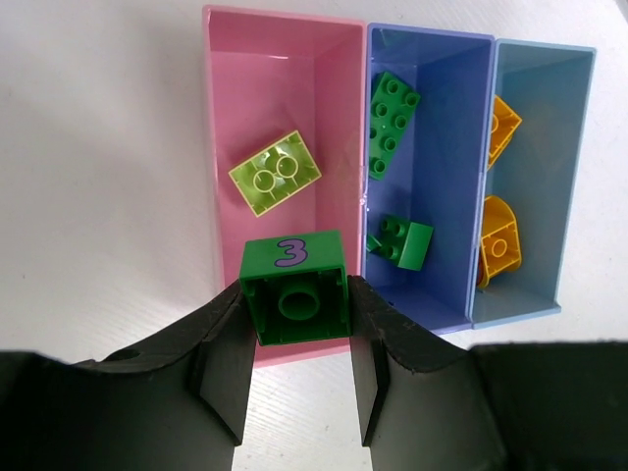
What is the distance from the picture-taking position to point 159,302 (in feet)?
0.805

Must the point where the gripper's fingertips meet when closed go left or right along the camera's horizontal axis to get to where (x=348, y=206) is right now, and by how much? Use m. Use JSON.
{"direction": "right", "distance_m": 0.023}

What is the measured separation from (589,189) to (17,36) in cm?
43.2

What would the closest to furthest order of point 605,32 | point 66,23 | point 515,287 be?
point 66,23
point 515,287
point 605,32

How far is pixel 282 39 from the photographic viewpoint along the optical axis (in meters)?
0.198

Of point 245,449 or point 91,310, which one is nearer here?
point 91,310

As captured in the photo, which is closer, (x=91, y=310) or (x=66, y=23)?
(x=66, y=23)

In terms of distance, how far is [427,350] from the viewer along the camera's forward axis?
75 mm

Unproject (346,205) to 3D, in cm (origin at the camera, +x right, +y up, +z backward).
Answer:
(1.6, 1.9, -21.1)

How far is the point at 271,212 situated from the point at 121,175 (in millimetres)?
92

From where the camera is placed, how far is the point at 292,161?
0.229 m

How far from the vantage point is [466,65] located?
0.217m

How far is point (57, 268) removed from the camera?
22.2 centimetres

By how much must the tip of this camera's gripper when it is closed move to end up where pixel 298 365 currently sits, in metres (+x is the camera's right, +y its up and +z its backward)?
(-0.008, -0.077, -0.139)

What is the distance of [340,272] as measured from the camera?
125 mm

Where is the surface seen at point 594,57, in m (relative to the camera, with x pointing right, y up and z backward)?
(0.163, 0.108, -0.223)

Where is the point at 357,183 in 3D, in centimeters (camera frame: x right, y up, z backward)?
(2.1, 3.0, -19.6)

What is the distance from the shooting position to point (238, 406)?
0.356 feet

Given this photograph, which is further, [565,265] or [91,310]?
[565,265]

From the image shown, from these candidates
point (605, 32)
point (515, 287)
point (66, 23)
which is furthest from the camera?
point (605, 32)

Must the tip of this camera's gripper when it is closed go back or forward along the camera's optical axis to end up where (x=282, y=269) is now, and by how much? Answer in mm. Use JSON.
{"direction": "back", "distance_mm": 29}

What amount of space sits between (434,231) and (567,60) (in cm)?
13.2

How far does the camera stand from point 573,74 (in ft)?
0.766

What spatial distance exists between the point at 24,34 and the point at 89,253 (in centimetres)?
11.8

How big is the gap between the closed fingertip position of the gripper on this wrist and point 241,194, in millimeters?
91

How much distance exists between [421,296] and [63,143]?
241 millimetres

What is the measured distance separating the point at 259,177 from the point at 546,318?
1.015 ft
